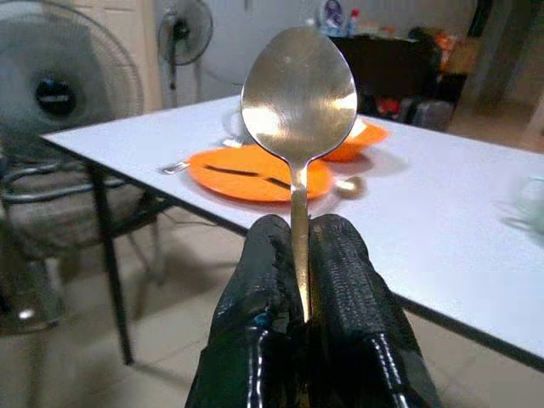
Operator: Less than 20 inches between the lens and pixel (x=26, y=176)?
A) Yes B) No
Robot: B) No
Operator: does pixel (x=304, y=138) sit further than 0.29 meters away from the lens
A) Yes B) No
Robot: B) No
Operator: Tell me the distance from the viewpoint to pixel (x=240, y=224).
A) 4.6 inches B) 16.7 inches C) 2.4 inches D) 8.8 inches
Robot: B) 16.7 inches
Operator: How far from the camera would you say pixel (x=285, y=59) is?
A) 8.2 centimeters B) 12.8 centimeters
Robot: B) 12.8 centimeters
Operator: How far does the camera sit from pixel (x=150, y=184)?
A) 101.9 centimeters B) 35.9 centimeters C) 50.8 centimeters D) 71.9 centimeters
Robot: C) 50.8 centimeters
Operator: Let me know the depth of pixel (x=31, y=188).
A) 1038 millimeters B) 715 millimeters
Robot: A) 1038 millimeters
